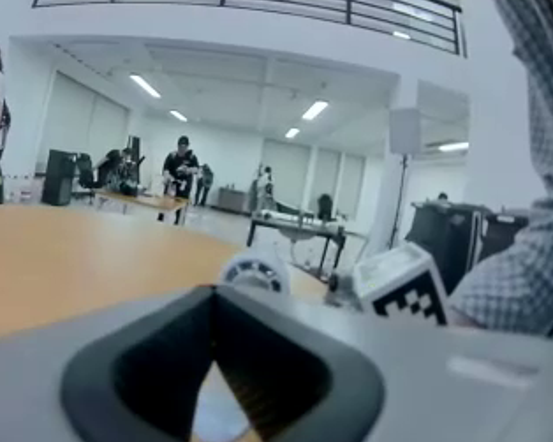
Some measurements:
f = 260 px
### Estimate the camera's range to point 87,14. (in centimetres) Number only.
176.3

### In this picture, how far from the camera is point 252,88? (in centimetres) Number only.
351.7

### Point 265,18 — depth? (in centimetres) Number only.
200.6

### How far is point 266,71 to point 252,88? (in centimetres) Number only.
55.0

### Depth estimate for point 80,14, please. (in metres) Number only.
1.748

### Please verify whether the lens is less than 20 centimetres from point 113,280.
No

